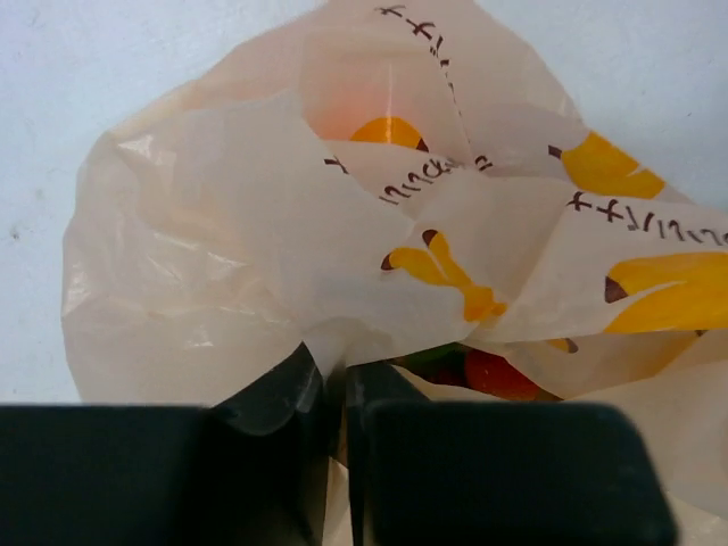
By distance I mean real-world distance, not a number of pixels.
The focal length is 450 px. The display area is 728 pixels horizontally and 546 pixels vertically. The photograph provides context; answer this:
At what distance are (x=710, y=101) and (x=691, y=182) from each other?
0.140ft

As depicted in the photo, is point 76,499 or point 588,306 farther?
point 588,306

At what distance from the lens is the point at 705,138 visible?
0.24m

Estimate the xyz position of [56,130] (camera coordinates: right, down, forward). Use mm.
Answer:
(-168, -83, 244)

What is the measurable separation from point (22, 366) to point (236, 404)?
26.7 cm

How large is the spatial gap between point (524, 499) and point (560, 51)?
262 millimetres

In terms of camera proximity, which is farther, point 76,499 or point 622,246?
point 622,246

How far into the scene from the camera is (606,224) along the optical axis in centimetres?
15.2

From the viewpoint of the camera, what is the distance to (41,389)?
274mm

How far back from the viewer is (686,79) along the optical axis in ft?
0.77

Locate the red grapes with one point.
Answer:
(502,373)

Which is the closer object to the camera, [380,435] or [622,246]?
[380,435]

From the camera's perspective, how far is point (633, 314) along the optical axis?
0.14 meters

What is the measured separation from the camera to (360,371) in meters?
0.10

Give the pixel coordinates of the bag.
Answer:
[228,262]

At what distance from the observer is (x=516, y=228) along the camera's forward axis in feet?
0.49

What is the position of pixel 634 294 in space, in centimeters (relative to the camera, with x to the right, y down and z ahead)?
(8.8, 0.4, 14.1)

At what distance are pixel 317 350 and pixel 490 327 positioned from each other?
0.06 meters

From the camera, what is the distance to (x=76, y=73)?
0.24 meters
